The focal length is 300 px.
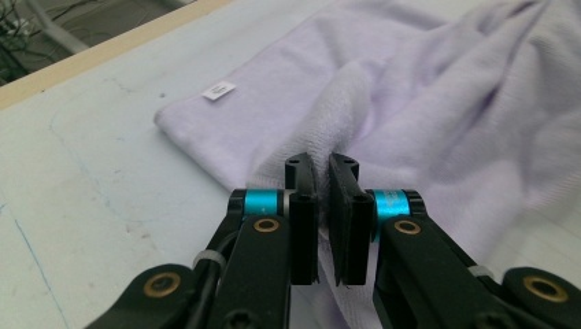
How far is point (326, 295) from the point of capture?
181 mm

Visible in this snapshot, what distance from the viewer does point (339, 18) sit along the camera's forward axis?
0.359m

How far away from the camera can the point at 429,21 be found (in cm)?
34.0

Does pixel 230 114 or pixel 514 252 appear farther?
pixel 230 114

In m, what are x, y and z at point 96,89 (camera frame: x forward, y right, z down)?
(0.294, -0.194, -0.075)

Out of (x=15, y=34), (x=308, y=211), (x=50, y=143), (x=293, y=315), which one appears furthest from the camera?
(x=15, y=34)

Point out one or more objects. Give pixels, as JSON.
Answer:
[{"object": "cloth", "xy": [411, 103]}]

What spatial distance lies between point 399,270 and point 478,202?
17.3 centimetres

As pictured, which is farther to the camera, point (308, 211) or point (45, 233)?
point (45, 233)

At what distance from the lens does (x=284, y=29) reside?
1.146 ft

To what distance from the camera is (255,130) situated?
0.844 feet

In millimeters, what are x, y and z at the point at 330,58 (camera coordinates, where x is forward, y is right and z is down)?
(311, 42, -112)

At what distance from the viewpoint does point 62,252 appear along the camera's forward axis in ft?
0.654

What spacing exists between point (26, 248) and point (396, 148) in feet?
0.836

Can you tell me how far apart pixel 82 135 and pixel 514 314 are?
0.309 m

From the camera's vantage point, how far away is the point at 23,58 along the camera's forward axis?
1.388 m

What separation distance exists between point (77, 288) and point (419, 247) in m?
0.212

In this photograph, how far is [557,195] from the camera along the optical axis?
205mm
